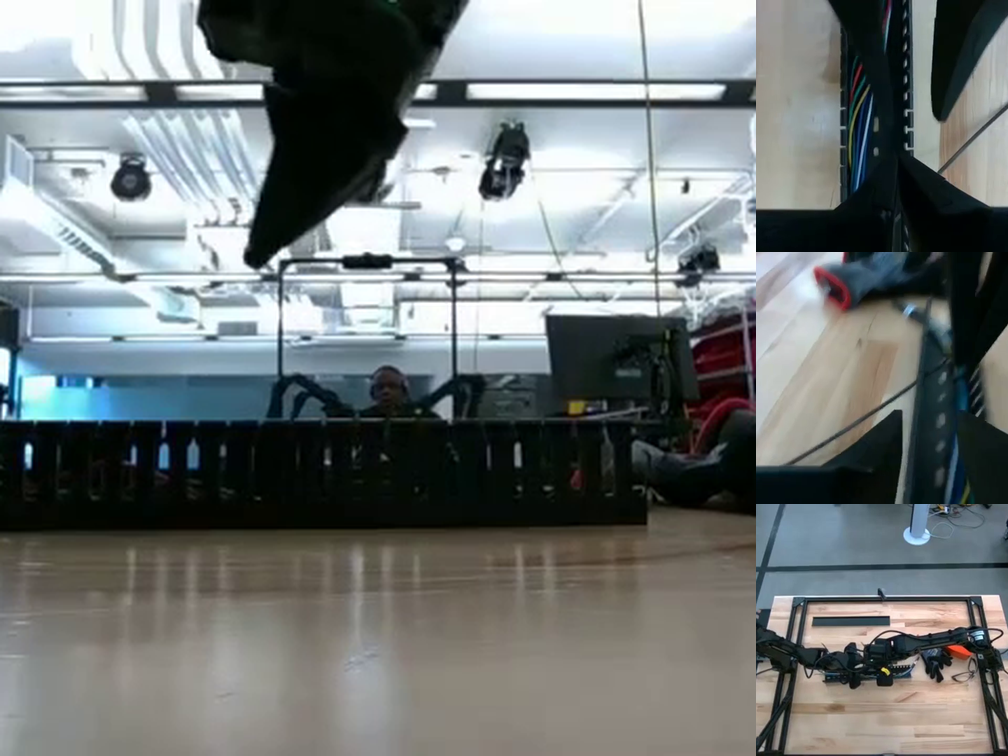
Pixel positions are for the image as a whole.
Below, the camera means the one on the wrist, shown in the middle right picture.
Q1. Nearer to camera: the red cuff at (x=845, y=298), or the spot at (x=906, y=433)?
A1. the spot at (x=906, y=433)

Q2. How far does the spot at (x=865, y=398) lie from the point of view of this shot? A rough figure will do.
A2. Somewhere near 9 inches.

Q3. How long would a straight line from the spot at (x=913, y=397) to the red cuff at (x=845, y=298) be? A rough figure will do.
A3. It's about 7 inches.

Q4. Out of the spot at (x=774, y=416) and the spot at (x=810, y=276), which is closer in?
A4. Closer: the spot at (x=774, y=416)

